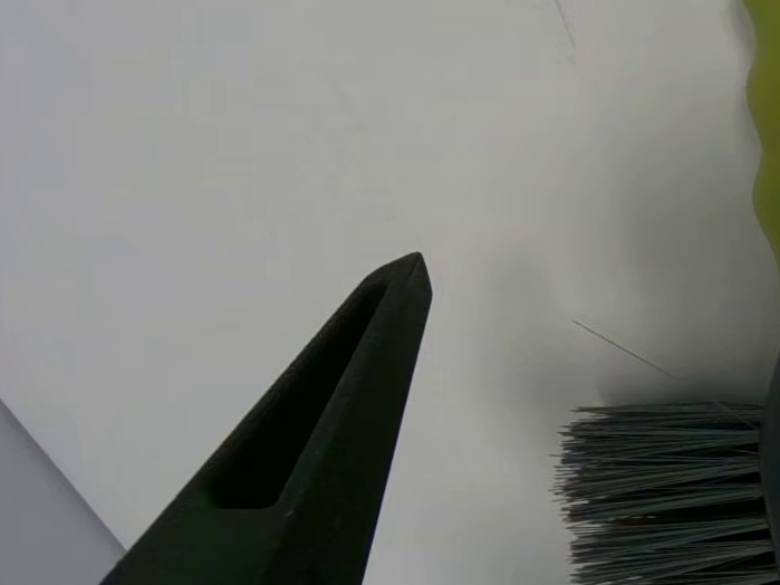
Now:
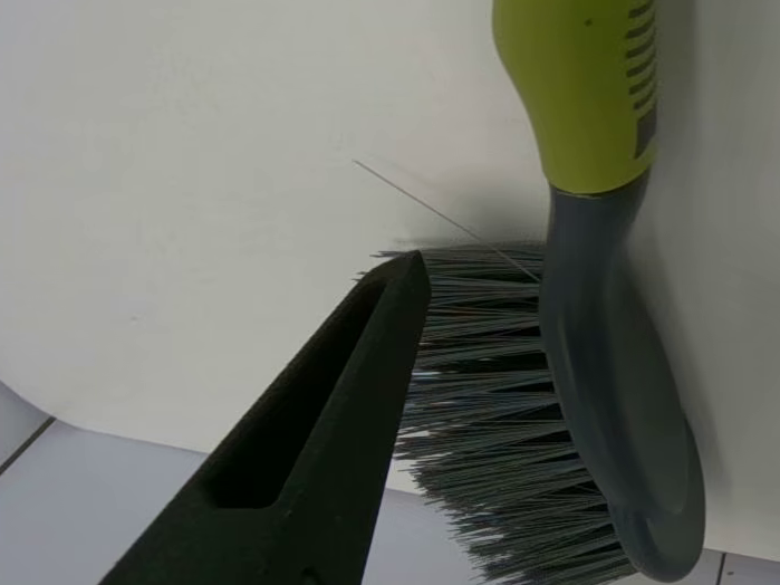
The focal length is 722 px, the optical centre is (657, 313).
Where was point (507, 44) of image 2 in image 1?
[774, 207]
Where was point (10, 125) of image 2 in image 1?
[233, 304]
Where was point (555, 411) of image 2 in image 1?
[766, 560]
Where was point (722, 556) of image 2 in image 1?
out of view
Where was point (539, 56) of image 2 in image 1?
out of view
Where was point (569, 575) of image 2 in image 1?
out of view
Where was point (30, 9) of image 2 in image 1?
[290, 204]
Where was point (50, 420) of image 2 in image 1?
out of view
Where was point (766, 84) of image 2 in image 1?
out of view
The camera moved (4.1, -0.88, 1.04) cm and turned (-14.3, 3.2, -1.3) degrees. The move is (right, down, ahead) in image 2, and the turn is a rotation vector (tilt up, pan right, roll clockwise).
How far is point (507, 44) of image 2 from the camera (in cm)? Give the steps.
In image 1: (774, 207)
Lens distortion: small
With the camera's turn undone = (774, 207) rotated by (14.3, -3.2, 1.3) degrees = (744, 16)
Shift in x = 744 − 507 = 237 px
Pixels from centre = 744 − 657 = 87 px
Depth = (focal length × move right − pixels from centre × move ahead) ÷ shift = (722 × 4.1 − 87 × 1.04) ÷ 237 = (2960.2 − 90.48) ÷ 237 = 2869.72 ÷ 237 = 12.1 cm
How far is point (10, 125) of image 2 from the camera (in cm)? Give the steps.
In image 1: (233, 304)
Lens distortion: small
With the camera's turn undone = (233, 304) rotated by (14.3, -3.2, 1.3) degrees = (162, 104)
Shift in x = 162 − 10 = 152 px
Pixels from centre = 162 − 657 = -495 px
Depth = (focal length × move right − pixels from centre × move ahead) ÷ shift = (722 × 4.1 − (-495) × 1.04) ÷ 152 = (2960.2 − (-514.8)) ÷ 152 = 3475 ÷ 152 = 22.9 cm
